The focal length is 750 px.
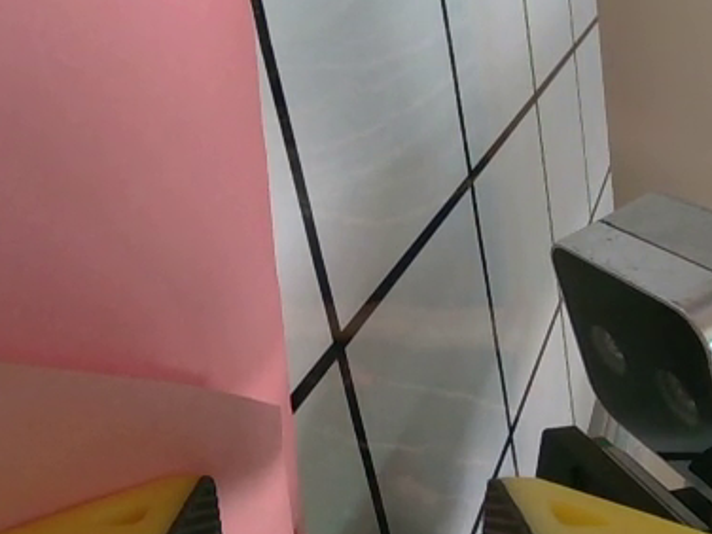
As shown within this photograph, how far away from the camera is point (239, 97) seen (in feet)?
0.41

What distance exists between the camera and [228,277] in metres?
0.12

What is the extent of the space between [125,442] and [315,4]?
95mm

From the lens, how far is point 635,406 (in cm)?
13.9

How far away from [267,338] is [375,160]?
0.06 m

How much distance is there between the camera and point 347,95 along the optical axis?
16.3cm

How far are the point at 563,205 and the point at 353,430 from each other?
239mm

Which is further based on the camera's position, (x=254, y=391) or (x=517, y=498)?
(x=254, y=391)

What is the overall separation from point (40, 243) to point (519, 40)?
0.25 metres

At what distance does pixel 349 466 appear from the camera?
16.4 cm

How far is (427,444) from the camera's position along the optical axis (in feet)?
0.67

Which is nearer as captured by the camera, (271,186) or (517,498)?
(517,498)

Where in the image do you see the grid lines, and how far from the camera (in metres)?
[307, 214], 0.148 metres

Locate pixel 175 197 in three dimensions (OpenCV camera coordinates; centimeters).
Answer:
(-2.7, -1.0, 11.0)

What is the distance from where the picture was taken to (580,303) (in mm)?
140

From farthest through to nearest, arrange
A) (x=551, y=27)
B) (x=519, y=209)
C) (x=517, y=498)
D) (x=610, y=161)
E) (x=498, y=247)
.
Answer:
(x=610, y=161) → (x=551, y=27) → (x=519, y=209) → (x=498, y=247) → (x=517, y=498)

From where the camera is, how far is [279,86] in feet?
0.45

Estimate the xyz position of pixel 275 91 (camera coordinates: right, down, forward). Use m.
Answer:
(-0.015, -0.032, 0.137)
